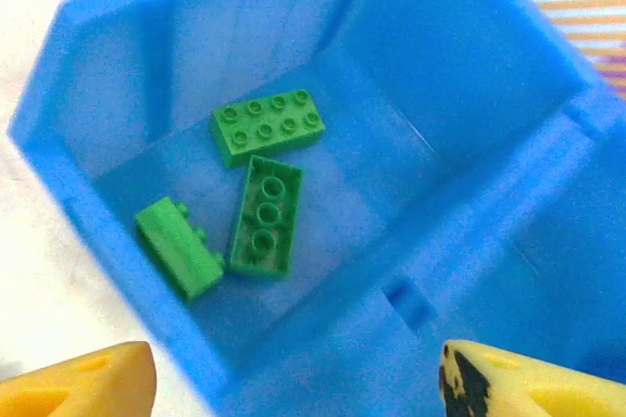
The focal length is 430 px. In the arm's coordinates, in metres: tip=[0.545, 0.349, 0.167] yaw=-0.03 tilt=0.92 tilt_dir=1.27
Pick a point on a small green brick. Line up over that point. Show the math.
Small green brick: pixel (176, 245)
Where the gripper would land: (226, 376)
Gap right in the image ≈ -0.023 m
Gap up in the image ≈ 0.058 m
Image right, in the arm's axes = (cos(yaw), sin(yaw)) = (cos(-0.03), sin(-0.03)) = (1.000, -0.030)
Image up, in the arm's axes = (-sin(yaw), cos(yaw)) = (0.030, 1.000)
Move = gap right × image right + gap up × image up = -0.023 × (1.000, -0.030) + 0.058 × (0.030, 1.000) = (-0.021, 0.059) m
Target = tip + move = (0.545, 0.349) + (-0.021, 0.059) = (0.524, 0.408) m
Length of the move = √((-0.021)² + 0.059²) = 0.063 m
Lined up to begin with (within 0.02 m)? 0.063 ≥ 0.02, so no
